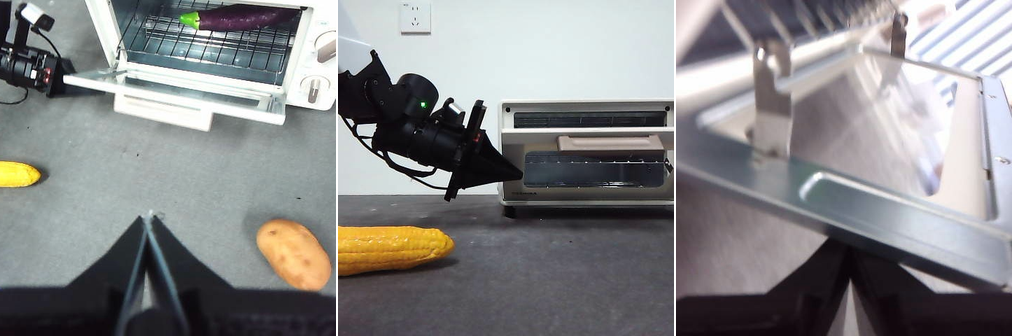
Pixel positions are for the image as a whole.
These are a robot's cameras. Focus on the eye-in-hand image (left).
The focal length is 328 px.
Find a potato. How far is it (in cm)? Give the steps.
Position in the image: (294, 253)
Endpoints: (273, 269), (316, 239)
Size in the image = √((316 - 273)² + (269 - 239)²) = 52 px
Actual size ≈ 6.2 cm
Depth = focal length · actual size / size in the image = 328 · 6.2 / 52 = 39.1 cm
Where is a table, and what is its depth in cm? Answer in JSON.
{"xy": [129, 184], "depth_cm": 51.5}
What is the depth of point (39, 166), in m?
0.555
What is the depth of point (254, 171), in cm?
49.4
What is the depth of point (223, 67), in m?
0.553
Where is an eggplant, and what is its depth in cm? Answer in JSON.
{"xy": [241, 16], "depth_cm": 50.2}
